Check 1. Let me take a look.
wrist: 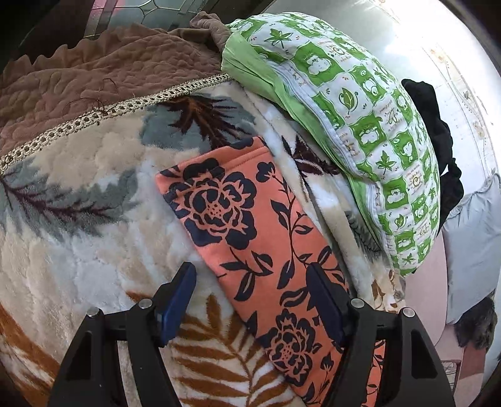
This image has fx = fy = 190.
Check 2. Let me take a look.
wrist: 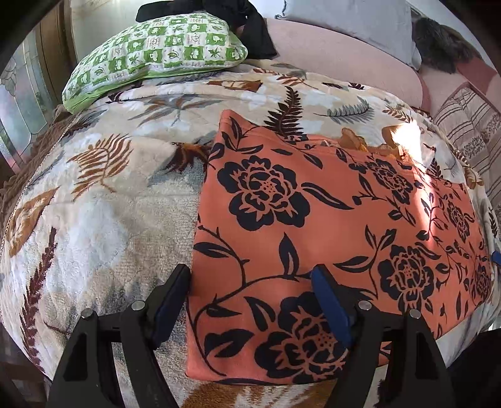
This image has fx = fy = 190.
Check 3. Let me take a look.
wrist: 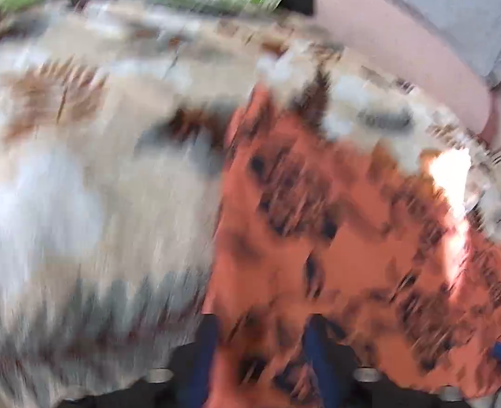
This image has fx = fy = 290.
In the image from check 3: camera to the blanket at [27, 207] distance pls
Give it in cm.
About 14.6 centimeters.

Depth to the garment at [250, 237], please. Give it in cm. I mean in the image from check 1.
The camera is 15.1 centimeters from the garment at [250, 237].

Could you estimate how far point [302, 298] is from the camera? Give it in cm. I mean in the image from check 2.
Approximately 11.9 centimeters.

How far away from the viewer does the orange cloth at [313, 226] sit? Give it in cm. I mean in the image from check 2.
Estimated at 15.1 centimeters.

